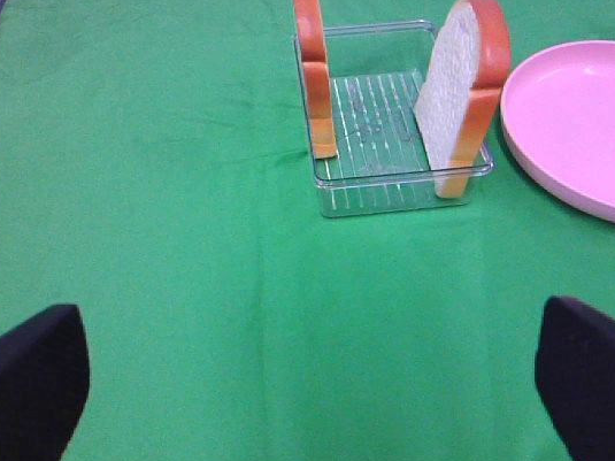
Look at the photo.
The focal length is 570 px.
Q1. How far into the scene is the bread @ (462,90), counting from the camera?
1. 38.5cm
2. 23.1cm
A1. 1.

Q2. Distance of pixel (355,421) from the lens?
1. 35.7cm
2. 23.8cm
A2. 1.

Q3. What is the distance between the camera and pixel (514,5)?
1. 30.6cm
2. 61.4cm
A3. 2.

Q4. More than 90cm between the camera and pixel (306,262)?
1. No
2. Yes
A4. 1.

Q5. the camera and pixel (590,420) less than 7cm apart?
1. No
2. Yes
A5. 1.

